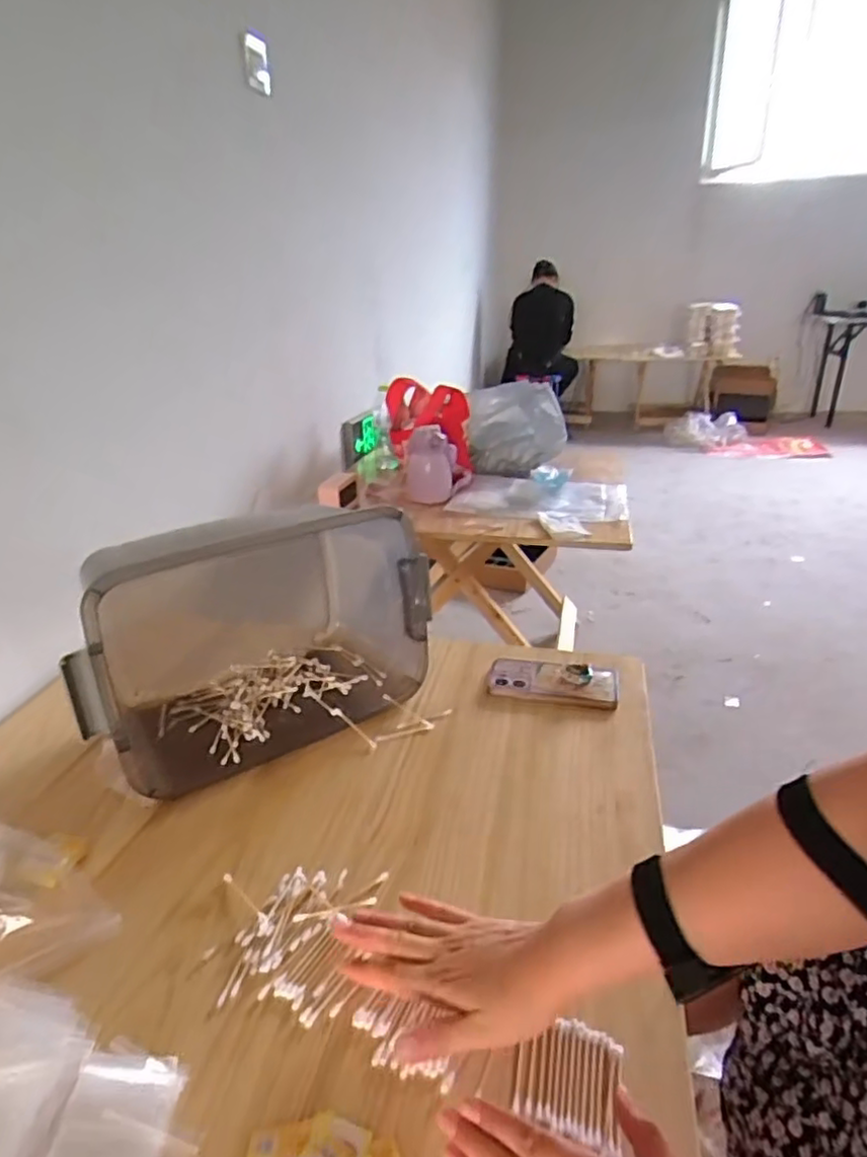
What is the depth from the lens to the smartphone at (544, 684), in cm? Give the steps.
Edges: (487, 675), (618, 691)
Real size across the view ≈ 17.0 cm
Size in the image = √((618 - 487)² + (691 - 675)²) = 132 px
Focal length ≈ 670 px
Distance from the camera = focal length · real size / size in the image = 670 · 17.0 / 132 = 86.3 cm
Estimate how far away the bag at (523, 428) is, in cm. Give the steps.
Edges: (467, 428), (566, 428)
Real size across the view ≈ 28.0 cm
Size in the image = 566 - 467 = 99 px
Distance from the camera = focal length · real size / size in the image = 670 · 28.0 / 99 = 189.5 cm
